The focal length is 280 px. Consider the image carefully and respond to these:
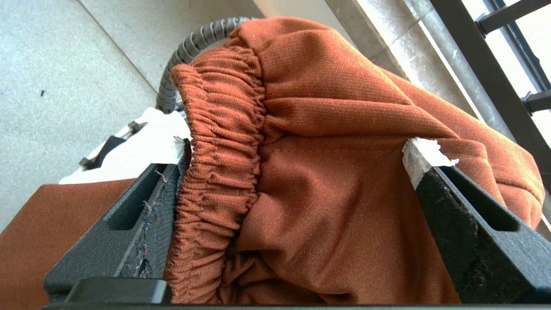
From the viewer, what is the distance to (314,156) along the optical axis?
9.1cm

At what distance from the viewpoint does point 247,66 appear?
94mm

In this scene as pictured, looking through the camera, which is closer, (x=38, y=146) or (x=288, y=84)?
(x=288, y=84)

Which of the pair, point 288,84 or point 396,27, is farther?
point 396,27

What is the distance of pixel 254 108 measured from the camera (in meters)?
0.090

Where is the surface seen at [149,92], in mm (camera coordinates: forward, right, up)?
(500, -232, 118)

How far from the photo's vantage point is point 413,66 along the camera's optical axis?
0.367 meters

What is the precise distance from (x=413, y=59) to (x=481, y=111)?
0.425 feet

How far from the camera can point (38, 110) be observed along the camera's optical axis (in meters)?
0.443

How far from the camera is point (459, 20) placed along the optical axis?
1.156 ft

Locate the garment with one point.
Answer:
(327, 172)

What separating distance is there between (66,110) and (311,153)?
518 mm

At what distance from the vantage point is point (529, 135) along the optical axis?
1.262 ft

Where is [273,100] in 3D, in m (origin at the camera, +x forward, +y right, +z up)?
(0.091, -0.001, 0.019)

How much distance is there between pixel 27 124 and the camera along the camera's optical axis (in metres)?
0.437

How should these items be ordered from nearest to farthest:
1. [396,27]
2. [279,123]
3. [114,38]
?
[279,123]
[396,27]
[114,38]

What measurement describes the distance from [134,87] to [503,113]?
0.584 meters

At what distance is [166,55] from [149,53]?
0.096 ft
